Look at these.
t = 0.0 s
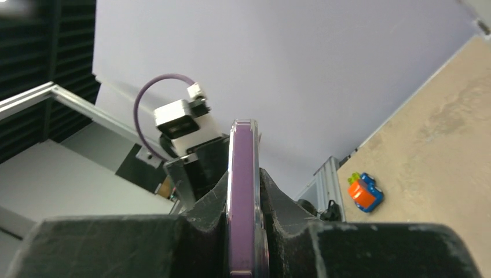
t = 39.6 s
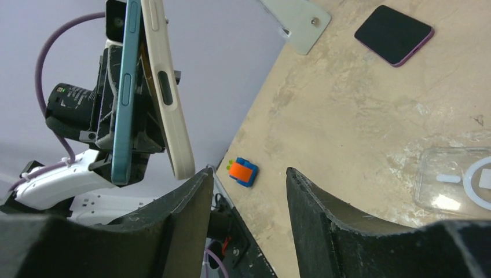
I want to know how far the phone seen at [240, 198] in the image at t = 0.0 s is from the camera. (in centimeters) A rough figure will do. 8
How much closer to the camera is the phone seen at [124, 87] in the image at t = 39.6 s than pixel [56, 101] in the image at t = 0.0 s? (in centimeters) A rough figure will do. 269
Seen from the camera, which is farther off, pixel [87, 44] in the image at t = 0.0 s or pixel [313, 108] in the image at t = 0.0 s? pixel [87, 44] in the image at t = 0.0 s
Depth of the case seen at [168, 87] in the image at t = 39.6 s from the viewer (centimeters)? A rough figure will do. 14
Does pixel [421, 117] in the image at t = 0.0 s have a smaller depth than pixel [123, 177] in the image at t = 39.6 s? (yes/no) no
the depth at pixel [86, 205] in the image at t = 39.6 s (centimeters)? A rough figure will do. 48
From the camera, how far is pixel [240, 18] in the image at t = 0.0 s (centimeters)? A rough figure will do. 69
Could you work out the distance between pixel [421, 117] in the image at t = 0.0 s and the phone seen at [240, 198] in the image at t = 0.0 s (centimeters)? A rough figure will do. 60
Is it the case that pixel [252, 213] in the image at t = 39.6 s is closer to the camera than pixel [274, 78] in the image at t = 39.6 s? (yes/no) yes
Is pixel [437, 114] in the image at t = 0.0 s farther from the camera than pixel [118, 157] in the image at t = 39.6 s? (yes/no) yes
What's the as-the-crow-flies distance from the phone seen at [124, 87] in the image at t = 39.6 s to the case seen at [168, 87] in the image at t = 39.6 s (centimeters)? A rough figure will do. 2
